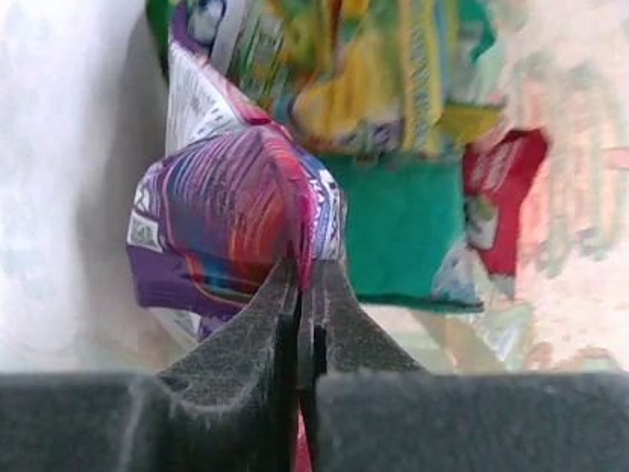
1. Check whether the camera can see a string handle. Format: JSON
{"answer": false}
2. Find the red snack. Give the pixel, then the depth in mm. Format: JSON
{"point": [502, 184], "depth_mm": 270}
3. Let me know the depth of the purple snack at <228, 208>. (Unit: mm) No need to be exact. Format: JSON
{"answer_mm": 150}
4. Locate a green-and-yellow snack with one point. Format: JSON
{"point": [347, 26]}
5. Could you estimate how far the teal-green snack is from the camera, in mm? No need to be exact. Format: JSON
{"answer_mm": 255}
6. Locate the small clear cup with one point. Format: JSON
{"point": null}
